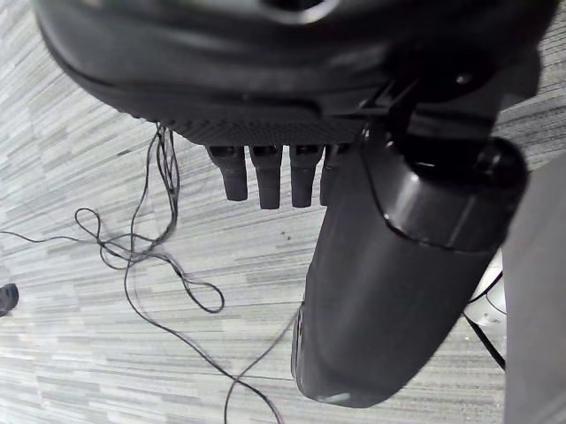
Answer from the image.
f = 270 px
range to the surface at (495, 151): 5 centimeters
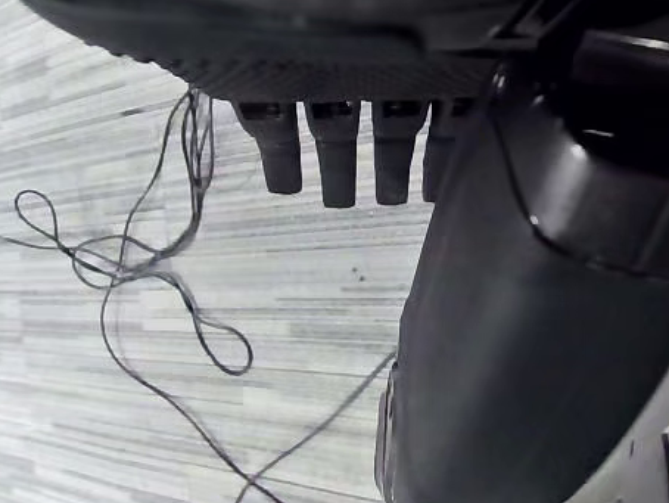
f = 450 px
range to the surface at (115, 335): 98 centimeters
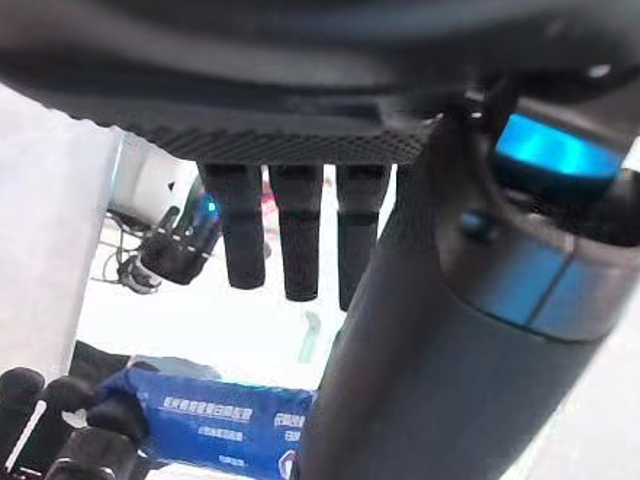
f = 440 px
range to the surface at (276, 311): 46 centimeters
